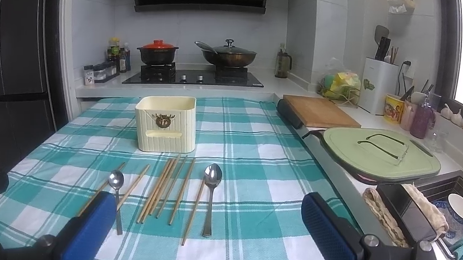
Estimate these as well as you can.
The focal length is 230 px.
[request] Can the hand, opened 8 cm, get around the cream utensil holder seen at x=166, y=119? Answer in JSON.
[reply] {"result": false}
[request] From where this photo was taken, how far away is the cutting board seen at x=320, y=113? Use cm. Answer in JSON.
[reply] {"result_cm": 71.4}
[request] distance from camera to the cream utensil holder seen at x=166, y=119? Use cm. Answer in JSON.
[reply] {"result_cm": 56.5}
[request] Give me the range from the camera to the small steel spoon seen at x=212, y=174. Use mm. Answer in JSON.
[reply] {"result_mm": 491}
